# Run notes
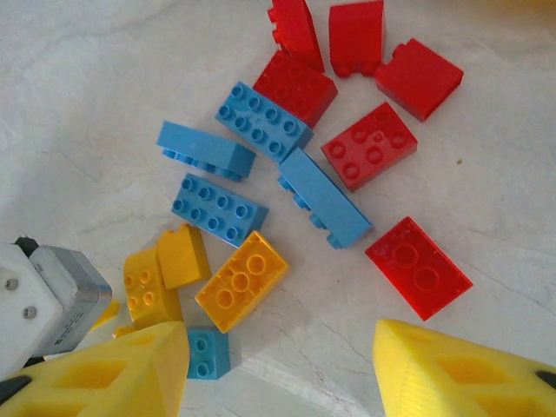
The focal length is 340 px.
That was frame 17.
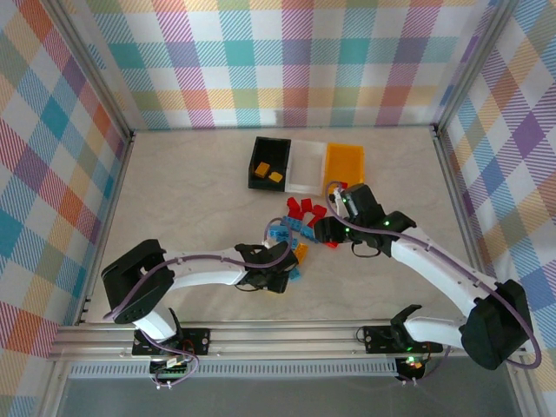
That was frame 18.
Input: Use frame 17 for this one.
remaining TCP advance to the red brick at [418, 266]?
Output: Around 84 mm.
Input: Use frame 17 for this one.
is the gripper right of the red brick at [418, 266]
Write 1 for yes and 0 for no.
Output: 0
